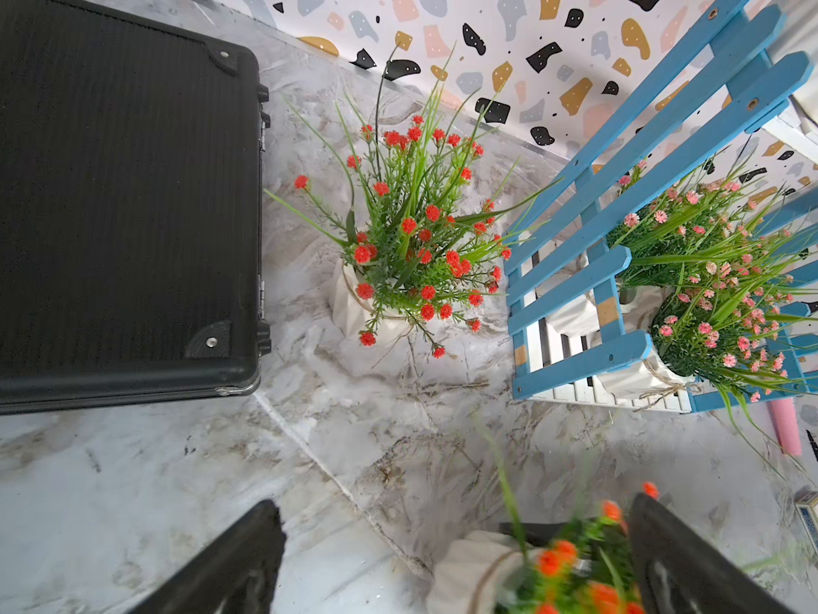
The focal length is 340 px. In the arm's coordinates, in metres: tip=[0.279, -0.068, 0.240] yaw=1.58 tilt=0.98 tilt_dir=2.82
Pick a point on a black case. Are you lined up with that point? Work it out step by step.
Black case: at (118, 120)
Going straight down, the gripper lands at: (335, 499)
Error right in the image ≈ -0.192 m
Error up in the image ≈ 0.233 m
Image right, in the arm's axes = (cos(yaw), sin(yaw)) = (cos(1.58), sin(1.58)) = (-0.009, 1.000)
Image up, in the arm's axes = (-sin(yaw), cos(yaw)) = (-1.000, -0.009)
Move = error right × image right + error up × image up = -0.192 × (-0.009, 1.000) + 0.233 × (-1.000, -0.009) = (-0.231, -0.194) m
New position = tip + move = (0.279, -0.068) + (-0.231, -0.194) = (0.048, -0.262) m
Distance to move = √((-0.231)² + (-0.194)²) = 0.302 m
Lined up (within 0.02 m)? 0.302 ≥ 0.02, so no
